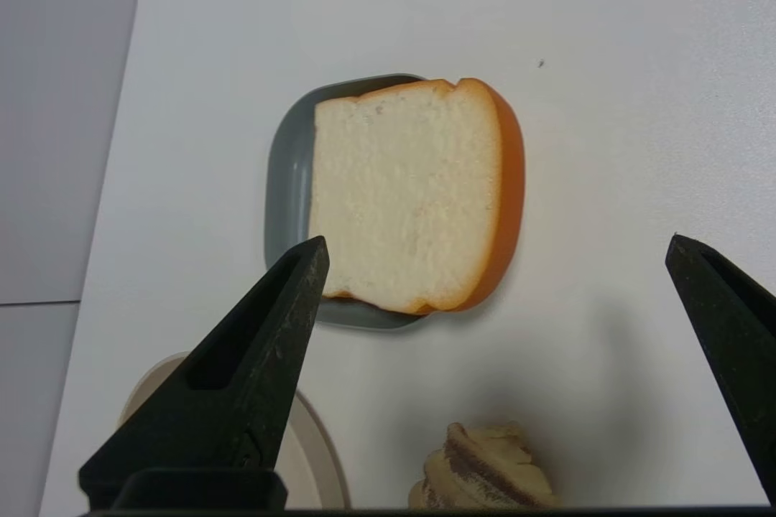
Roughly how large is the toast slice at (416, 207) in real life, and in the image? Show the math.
Physical span ≈ 10.7 cm
Opposite edges: (416, 82), (416, 315)
Apparent span = 315 - 82 = 233 px
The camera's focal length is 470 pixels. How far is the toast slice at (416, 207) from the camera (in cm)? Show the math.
Depth = focal length * physical span / apparent span = 470 * 10.7 / 233 = 21.6 cm
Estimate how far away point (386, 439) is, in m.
0.27
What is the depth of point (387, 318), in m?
0.26
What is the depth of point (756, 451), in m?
0.09
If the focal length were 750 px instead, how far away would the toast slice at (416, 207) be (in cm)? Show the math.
Depth = focal length * physical span / apparent span = 750 * 10.7 / 233 = 34.4 cm
